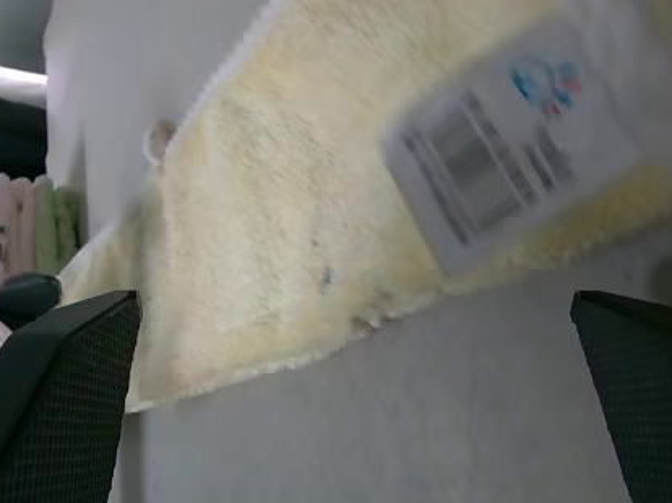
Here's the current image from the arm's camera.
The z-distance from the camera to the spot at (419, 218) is fourteen centimetres.
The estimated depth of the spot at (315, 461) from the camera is eighteen centimetres.
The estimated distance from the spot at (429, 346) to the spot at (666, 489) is seven centimetres.
